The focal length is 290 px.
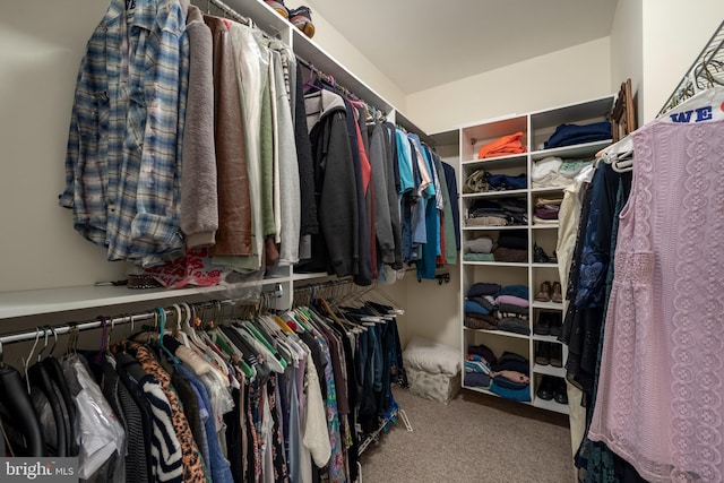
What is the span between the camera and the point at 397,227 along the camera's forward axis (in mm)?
1408

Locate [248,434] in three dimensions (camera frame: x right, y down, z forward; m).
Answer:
(-0.35, 0.59, 0.88)

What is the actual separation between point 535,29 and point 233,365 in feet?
8.65

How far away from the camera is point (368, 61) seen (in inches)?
91.2

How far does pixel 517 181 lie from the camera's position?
2119 millimetres

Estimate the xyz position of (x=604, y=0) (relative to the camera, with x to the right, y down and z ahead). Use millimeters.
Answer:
(1442, -1432, 1715)

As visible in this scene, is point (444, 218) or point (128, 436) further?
point (444, 218)

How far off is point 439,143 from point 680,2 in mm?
1605

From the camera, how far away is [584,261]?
2.98 ft

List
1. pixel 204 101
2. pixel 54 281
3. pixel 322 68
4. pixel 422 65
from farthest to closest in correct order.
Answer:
pixel 422 65 > pixel 322 68 > pixel 54 281 > pixel 204 101

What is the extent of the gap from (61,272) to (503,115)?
2.68 m

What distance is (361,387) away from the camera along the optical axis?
1.38 meters

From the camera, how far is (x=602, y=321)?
2.92ft

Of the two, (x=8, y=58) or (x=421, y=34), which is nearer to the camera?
(x=8, y=58)

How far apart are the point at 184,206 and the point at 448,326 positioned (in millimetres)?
2453

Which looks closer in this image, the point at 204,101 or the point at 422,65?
the point at 204,101

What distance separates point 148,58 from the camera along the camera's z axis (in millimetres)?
729

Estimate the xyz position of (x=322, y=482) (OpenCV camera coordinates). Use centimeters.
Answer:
(-16, 98, 117)

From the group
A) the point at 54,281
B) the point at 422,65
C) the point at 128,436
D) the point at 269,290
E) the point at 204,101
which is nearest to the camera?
the point at 128,436

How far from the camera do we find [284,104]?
0.95m

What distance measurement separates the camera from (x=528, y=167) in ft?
6.59

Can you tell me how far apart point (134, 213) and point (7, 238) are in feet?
1.31

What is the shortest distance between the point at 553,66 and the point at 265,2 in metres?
2.20
